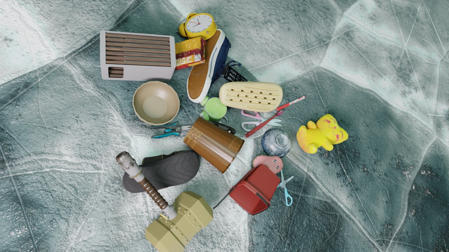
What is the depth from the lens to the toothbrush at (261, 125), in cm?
118.6
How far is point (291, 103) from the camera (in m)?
1.26
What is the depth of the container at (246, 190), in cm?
103.7
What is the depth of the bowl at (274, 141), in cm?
117.3
